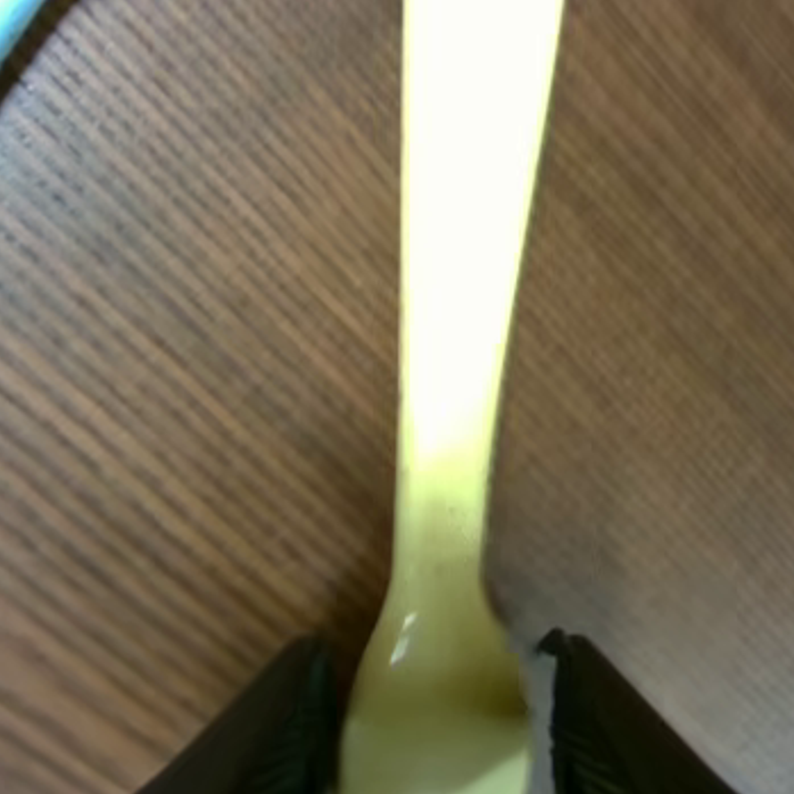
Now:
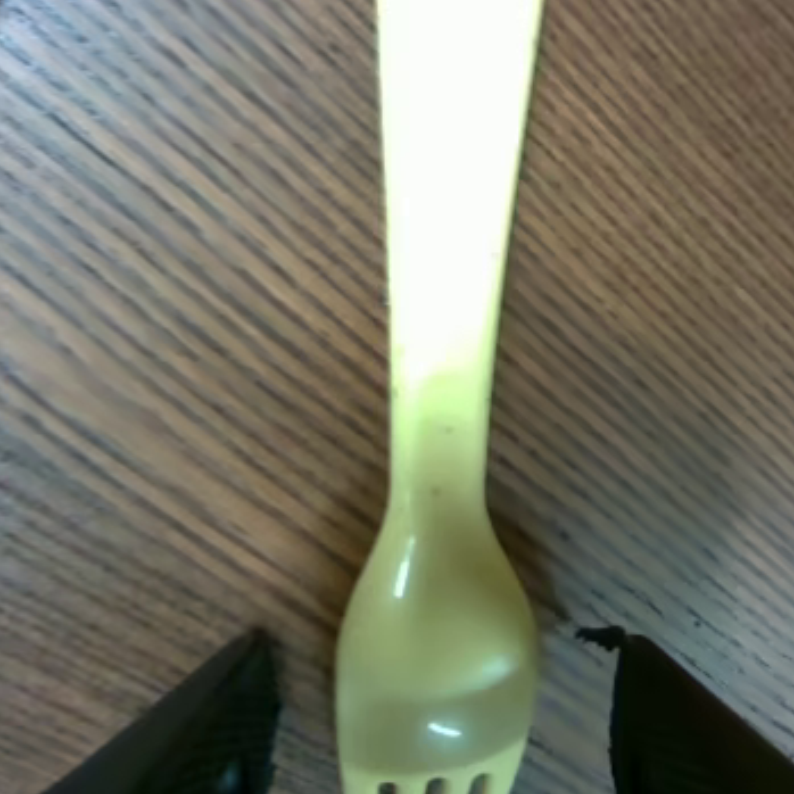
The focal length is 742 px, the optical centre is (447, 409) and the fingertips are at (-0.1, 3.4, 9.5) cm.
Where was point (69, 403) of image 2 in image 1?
out of view
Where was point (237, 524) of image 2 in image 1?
[108, 756]
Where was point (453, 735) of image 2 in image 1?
out of view
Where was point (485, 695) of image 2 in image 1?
out of view
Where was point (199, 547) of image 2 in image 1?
[65, 781]
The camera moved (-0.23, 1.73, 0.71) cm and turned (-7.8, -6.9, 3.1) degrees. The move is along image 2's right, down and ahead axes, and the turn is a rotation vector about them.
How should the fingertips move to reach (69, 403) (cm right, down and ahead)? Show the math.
Same point in image 1: out of view, so can't triangulate
Depth ≈ 8.7 cm
Right of the camera = (x − centre x) × depth / focal length = (69 − 447) × 8.7 / 742 = -4.4 cm
Down from the camera = (y − centre y) × depth / focal length = (403 − 409) × 8.7 / 742 = -0.1 cm
Offset = (right, down, depth) − fingertips = (-4.4, -0.1, 8.7) − (-0.1, 3.4, 9.5) = (-4.3, -3.5, -0.8) cm
If I closed now, would that point be between the fingertips? no
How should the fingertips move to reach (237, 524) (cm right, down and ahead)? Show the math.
Same point in image 1: (108, 756)
Lens distortion: small
Without the rotation = (108, 756) rotated by (7.8, 6.9, -3.1) degrees = (240, 641)
Disparity in y = 641 − 524 = 117 px
Pixels from centre = 641 − 409 = 232 px
Depth = (focal length × move down − pixels from centre × move ahead) / disparity = (742 × 1.73 − 232 × 0.71) / 117 = (1283.66 − 164.72) / 117 = 1118.94 / 117 = 9.6 cm
Right of the camera = (x − centre x) × depth / focal length = (237 − 447) × 9.6 / 742 = -2.7 cm
Down from the camera = (y − centre y) × depth / focal length = (524 − 409) × 9.6 / 742 = 1.5 cm
Offset = (right, down, depth) − fingertips = (-2.7, 1.5, 9.6) − (-0.1, 3.4, 9.5) = (-2.6, -1.9, 0.1) cm
If I closed now, would that point be between the fingertips? maybe
